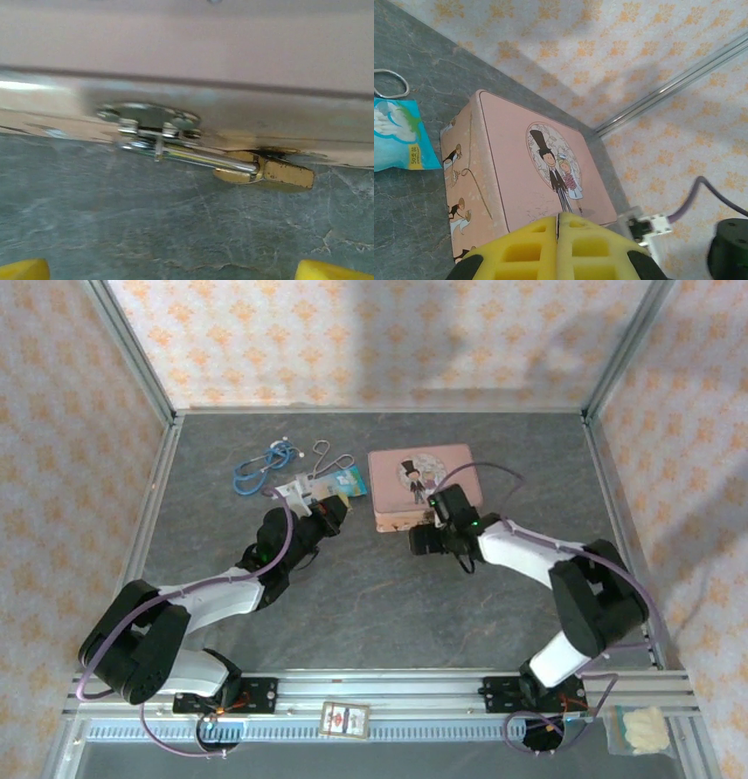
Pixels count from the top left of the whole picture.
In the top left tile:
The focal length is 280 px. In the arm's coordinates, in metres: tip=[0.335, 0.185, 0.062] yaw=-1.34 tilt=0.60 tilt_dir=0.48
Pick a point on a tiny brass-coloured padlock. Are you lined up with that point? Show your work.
Tiny brass-coloured padlock: pixel (265, 172)
Going straight down, the gripper lands at: (186, 253)
Error right in the picture: about 0.032 m
Error up in the picture: about 0.034 m
Picture right, in the arm's axes = (cos(yaw), sin(yaw)) = (cos(-1.34), sin(-1.34)) = (0.229, -0.973)
Picture up, in the arm's axes = (-sin(yaw), cos(yaw)) = (0.973, 0.229)
Move = error right * picture right + error up * picture up = 0.032 * (0.229, -0.973) + 0.034 * (0.973, 0.229) = (0.040, -0.023) m
Goal = tip + move = (0.335, 0.185) + (0.040, -0.023) = (0.375, 0.162) m
Distance to move = sqrt(0.040^2 + (-0.023)^2) = 0.046 m
Lined up (within 0.02 m)? 0.046 >= 0.02, so no
